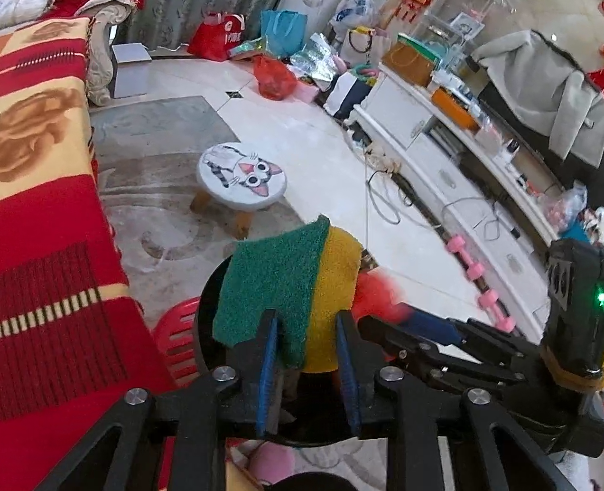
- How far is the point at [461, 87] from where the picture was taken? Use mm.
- 1279 millimeters.
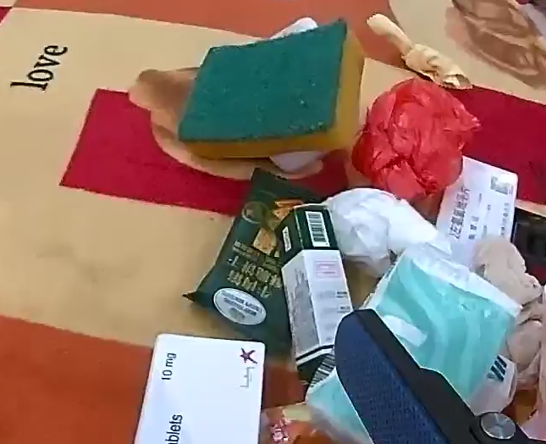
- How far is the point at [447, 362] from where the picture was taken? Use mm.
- 171 millimeters.
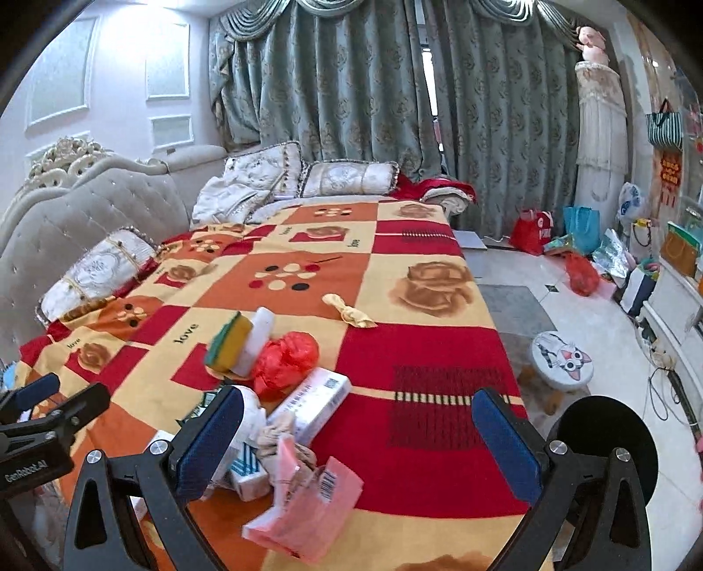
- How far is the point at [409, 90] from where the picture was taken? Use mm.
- 1386 millimeters.
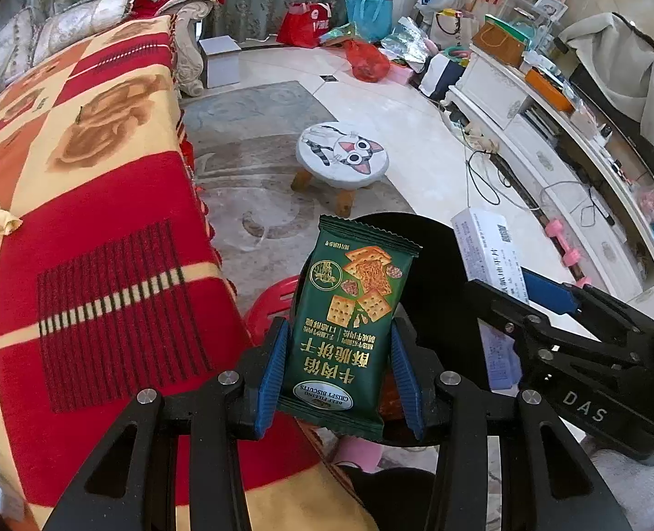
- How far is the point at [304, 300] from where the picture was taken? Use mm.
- 119 millimeters.
